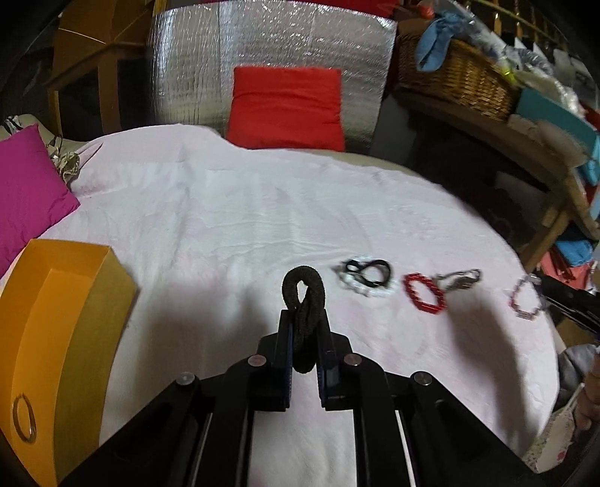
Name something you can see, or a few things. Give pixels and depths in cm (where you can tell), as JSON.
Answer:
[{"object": "silver foil panel", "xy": [263, 49]}, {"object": "red cushion", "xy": [287, 107], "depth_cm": 65.3}, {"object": "magenta cushion", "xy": [26, 191]}, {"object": "pink-white cloth", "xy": [240, 210], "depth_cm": 32.1}, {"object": "gold ring", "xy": [24, 418]}, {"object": "open orange box", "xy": [56, 330]}]

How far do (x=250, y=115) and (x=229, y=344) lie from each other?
2.359 ft

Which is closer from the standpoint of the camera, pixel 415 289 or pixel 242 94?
pixel 415 289

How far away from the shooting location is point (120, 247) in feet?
0.80

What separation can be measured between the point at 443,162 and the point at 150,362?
1.13 meters

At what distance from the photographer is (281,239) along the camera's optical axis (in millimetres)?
279

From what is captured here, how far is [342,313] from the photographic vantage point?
211 millimetres

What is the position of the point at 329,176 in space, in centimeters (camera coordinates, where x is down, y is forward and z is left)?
(-16.2, 44.0, -6.0)

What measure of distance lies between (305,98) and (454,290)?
29.34 inches

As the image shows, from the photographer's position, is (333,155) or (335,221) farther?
(333,155)

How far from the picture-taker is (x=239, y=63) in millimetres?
638

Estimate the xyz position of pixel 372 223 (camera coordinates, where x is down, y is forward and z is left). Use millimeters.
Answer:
(-50, 331, -110)

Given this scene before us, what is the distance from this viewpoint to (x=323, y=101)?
67.6cm

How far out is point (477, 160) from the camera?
2.099ft

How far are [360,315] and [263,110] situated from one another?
0.72 meters

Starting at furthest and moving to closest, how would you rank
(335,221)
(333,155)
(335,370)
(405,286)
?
1. (333,155)
2. (335,221)
3. (405,286)
4. (335,370)

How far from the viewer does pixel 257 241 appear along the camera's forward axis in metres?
0.27

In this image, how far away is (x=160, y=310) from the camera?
18.9 cm
